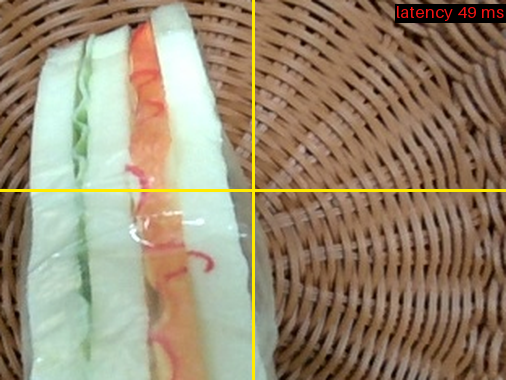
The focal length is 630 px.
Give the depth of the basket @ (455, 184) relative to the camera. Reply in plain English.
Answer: The basket @ (455, 184) lies at roughly 21.9 cm from the camera.
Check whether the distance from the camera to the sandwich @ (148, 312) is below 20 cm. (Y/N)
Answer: Y
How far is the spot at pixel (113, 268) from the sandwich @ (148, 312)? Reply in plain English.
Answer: A string stretched from the spot at pixel (113, 268) to the sandwich @ (148, 312) would measure 1.3 cm.
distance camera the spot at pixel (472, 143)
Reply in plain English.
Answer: The scene depth at the spot at pixel (472, 143) is 22.1 cm.
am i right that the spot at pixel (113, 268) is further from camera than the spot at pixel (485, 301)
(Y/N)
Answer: N
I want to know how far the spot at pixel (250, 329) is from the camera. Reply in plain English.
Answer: From the lens, the spot at pixel (250, 329) is about 12.5 cm away.
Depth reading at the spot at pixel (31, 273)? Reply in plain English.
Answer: Judging by eye, the spot at pixel (31, 273) is 13.4 cm from the camera.
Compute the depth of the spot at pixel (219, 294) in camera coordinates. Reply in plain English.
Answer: The camera sees the spot at pixel (219, 294) at a depth of 12.7 cm.
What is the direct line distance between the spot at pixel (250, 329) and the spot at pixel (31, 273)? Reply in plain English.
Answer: Taking depth into account, the spot at pixel (250, 329) and the spot at pixel (31, 273) are 5.0 cm apart.
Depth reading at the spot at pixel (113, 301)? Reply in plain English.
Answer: The depth of the spot at pixel (113, 301) is 12.6 cm.
